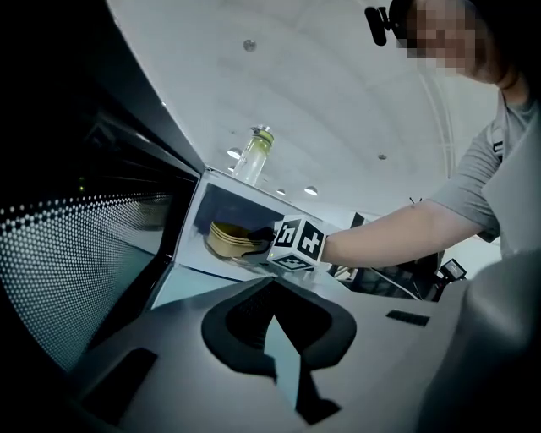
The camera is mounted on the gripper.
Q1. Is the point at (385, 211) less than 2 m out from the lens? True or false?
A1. False.

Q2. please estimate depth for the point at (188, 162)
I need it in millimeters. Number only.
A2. 124

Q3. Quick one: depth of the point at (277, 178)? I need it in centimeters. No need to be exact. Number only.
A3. 621

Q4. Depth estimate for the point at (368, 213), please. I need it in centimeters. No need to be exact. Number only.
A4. 425

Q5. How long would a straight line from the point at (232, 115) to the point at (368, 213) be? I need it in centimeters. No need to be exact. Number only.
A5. 586

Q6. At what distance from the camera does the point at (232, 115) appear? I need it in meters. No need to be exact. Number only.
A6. 3.29

